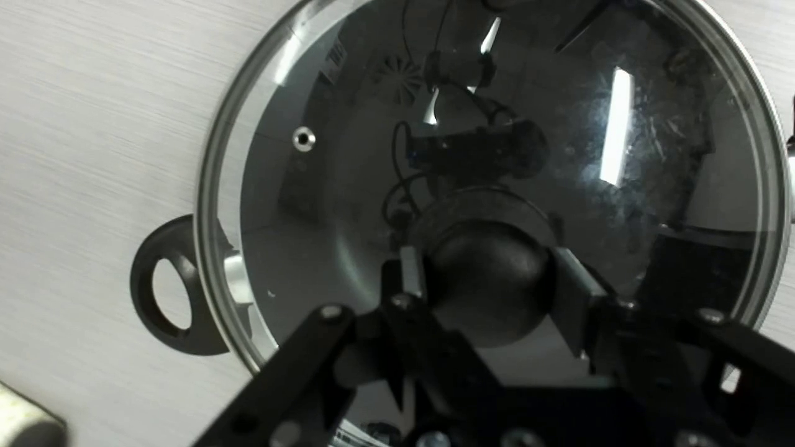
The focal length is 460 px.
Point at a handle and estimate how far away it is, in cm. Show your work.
Location: (197, 340)
Edge pixels: (154, 230), (188, 353)
Size in the image = sqrt((188 - 154)**2 + (353 - 230)**2) = 128 px
Real size ~ 7.6 cm
Depth = focal length * real size / size in the image = 460 * 7.6 / 128 = 27.3 cm
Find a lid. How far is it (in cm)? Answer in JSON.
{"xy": [569, 115], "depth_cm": 19.8}
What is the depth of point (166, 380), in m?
0.420
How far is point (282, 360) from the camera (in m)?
0.100
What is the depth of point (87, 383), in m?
0.442
